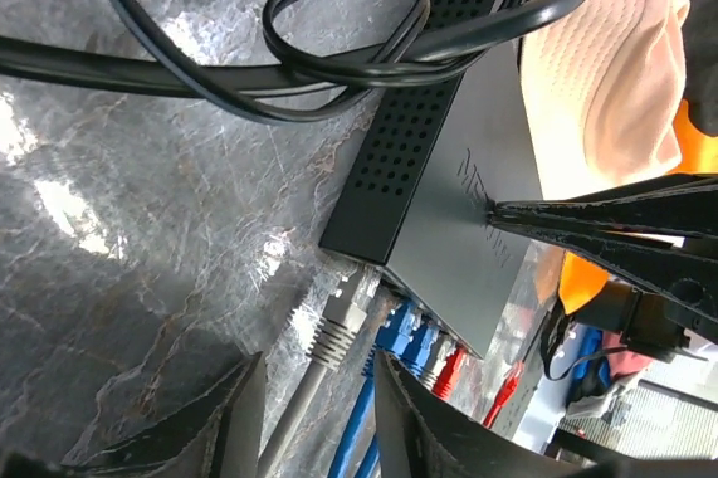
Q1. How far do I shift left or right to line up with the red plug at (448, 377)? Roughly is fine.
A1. Centering the tool tip on the red plug at (448, 377) calls for a sideways translation of 7 cm to the right.

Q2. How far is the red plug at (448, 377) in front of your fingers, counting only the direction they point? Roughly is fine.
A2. The along-axis distance from the fingertips to the red plug at (448, 377) works out to 6 cm.

